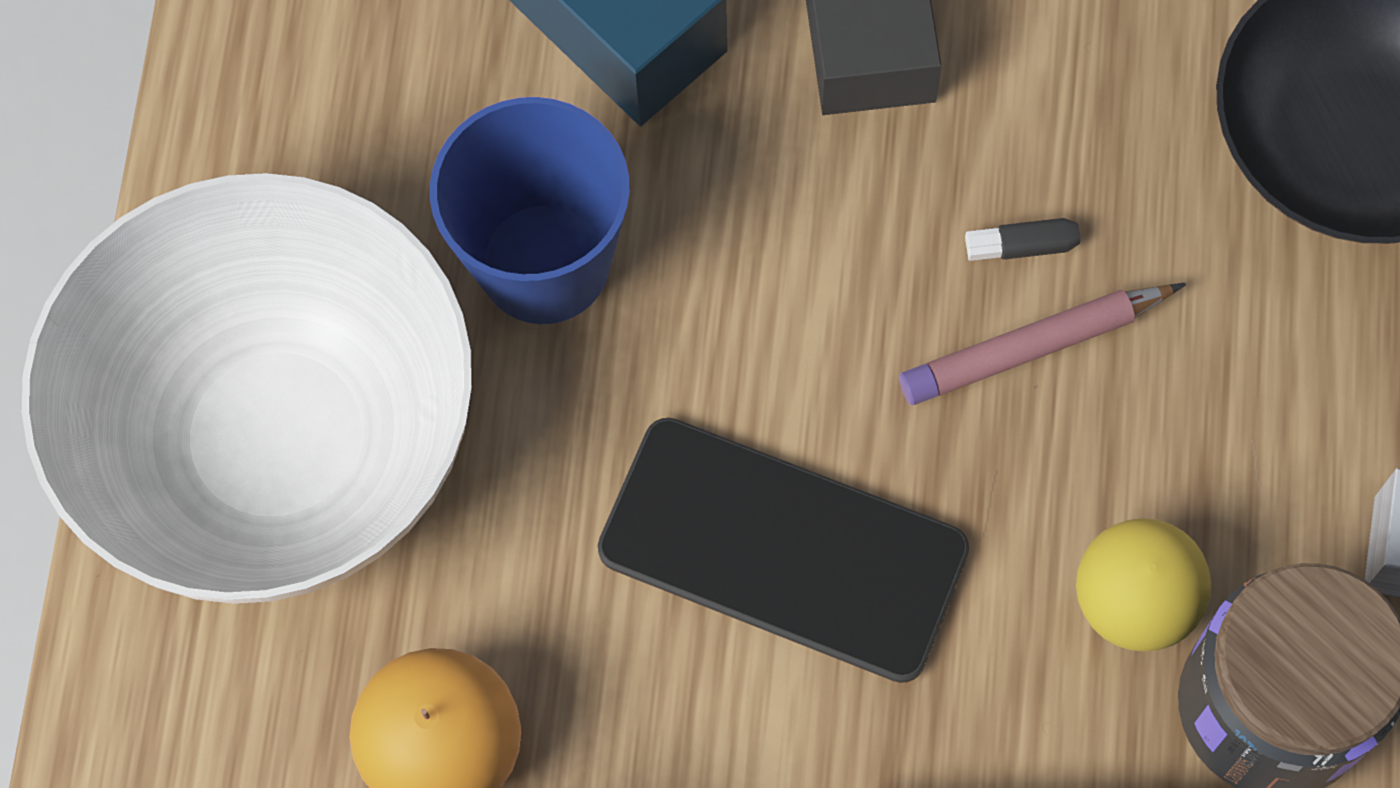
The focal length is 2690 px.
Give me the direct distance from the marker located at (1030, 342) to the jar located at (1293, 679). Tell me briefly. Approximately 0.21 metres.
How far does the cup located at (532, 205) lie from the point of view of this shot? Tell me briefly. The depth is 1.23 metres.
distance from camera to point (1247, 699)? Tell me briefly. 1.06 metres from the camera.
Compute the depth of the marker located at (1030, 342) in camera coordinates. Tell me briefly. I'd say 1.20 metres.
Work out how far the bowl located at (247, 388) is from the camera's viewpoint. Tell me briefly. Maybe 1.21 metres.
